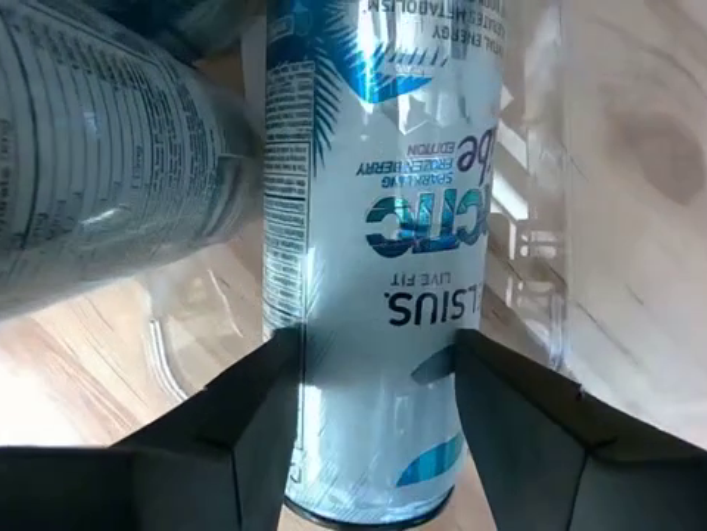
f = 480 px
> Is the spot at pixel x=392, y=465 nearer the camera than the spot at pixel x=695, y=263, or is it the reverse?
the spot at pixel x=392, y=465
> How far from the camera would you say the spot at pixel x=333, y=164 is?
9.1 cm
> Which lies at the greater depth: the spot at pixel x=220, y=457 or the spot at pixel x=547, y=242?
the spot at pixel x=547, y=242
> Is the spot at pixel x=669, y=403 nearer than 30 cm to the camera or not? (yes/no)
yes
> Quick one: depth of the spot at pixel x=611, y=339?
15.6 cm
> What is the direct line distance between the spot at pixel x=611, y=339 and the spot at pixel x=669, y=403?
2.9 cm
